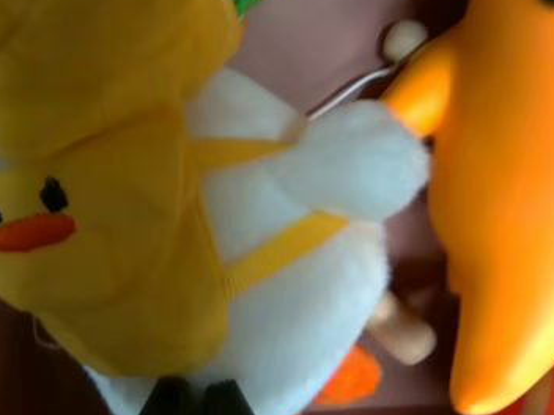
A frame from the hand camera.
Operator: Given the spot at 169,258 and the spot at 369,47, return the one farther from the camera.
Robot: The spot at 369,47.
Operator: So how far away from us is the spot at 409,370 in this picture?
Robot: 19.0 cm.
Operator: I want to know how far the spot at 307,269 is from the camera.
Robot: 9.8 cm.
Operator: Find the distance between the spot at 241,396 and the camera.
Robot: 8.0 cm.
Operator: The spot at 241,396 to the spot at 416,340, how far?
Robot: 9.3 cm.
